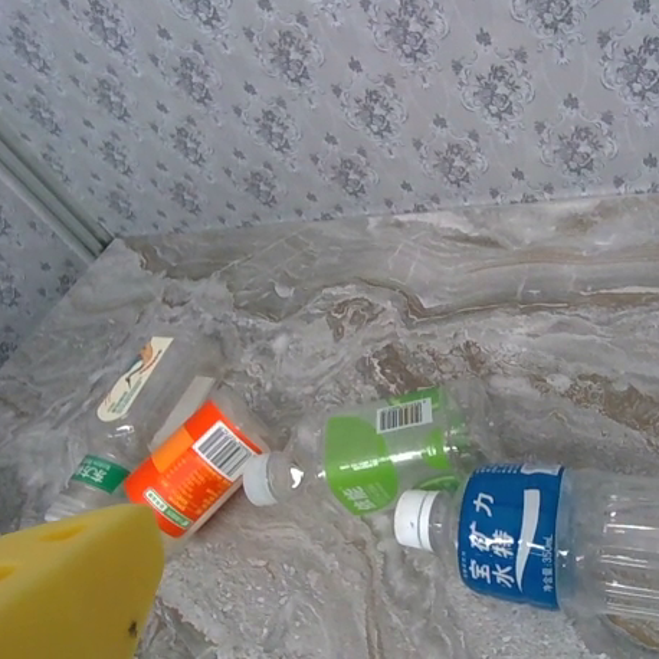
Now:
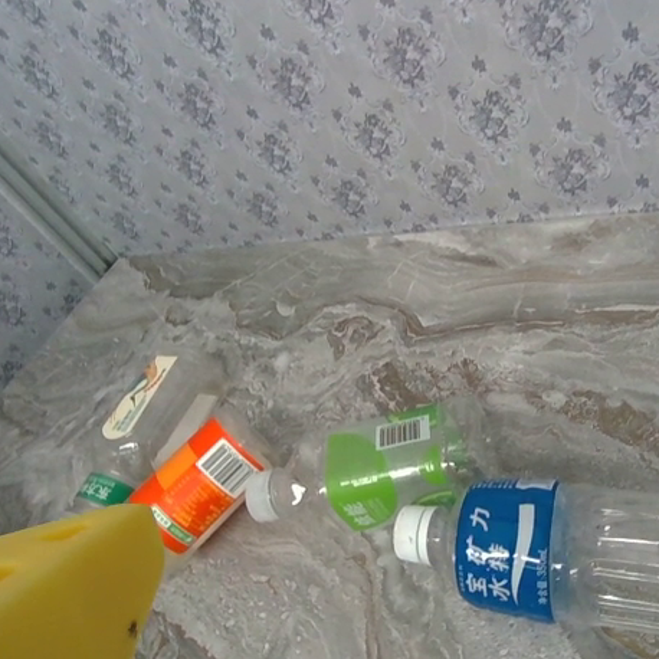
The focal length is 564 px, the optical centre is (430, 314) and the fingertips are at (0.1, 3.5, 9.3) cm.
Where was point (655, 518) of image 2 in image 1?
out of view
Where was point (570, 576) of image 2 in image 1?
[576, 563]
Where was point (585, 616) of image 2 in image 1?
[591, 604]
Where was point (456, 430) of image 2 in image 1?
[459, 414]
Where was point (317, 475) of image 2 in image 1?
[316, 459]
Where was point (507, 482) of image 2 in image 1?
[511, 467]
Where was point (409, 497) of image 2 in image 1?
[410, 481]
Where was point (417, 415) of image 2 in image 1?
[419, 398]
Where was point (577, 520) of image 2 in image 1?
[584, 506]
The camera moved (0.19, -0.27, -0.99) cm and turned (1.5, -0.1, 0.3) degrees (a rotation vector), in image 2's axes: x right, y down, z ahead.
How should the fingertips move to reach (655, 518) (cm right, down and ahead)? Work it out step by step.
Match in image 1: out of view, so can't triangulate
Estimated depth ≈ 25.4 cm
Right of the camera = (x - centre x) · depth / focal length = (655 - 430) · 25.4 / 564 = 10.1 cm
Down from the camera = (y - centre y) · depth / focal length = (518 - 314) · 25.4 / 564 = 9.2 cm
Offset = (right, down, depth) - fingertips = (10.1, 9.2, 25.4) - (0.1, 3.5, 9.3) = (10.0, 5.7, 16.1) cm
Between the fingers? no
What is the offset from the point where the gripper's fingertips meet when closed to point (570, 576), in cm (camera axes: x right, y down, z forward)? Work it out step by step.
Match in image 1: (576, 563)
Lens distortion: small
Without the rotation = (576, 563) rotated by (-1.5, 0.1, -0.3) degrees = (580, 580)
Parallax in x = 580 - 570 = 10 px
Pixels from centre = 580 - 430 = 150 px
Depth = (focal length · move right - pixels from centre · move ahead) / parallax = (564 · 0.19 - 150 · (-0.99)) / 10 = (107.16 - (-148.5)) / 10 = 255.66 / 10 = 25.6 cm
Right of the camera ≈ 6.4 cm
Down from the camera ≈ 12.0 cm
Offset = (right, down, depth) - fingertips = (6.4, 12.0, 25.6) - (0.1, 3.5, 9.3) = (6.3, 8.5, 16.3) cm
Between the fingers? no
